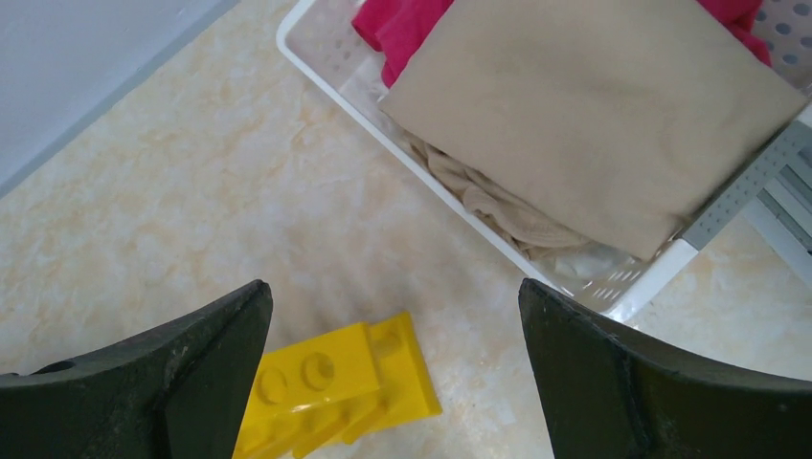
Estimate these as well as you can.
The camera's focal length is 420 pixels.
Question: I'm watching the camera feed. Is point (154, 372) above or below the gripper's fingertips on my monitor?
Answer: Below.

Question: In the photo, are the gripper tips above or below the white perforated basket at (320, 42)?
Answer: Below.

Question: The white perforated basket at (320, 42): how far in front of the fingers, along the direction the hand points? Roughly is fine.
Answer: 24 cm.

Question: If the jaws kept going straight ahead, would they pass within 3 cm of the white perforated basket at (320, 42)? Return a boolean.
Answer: False

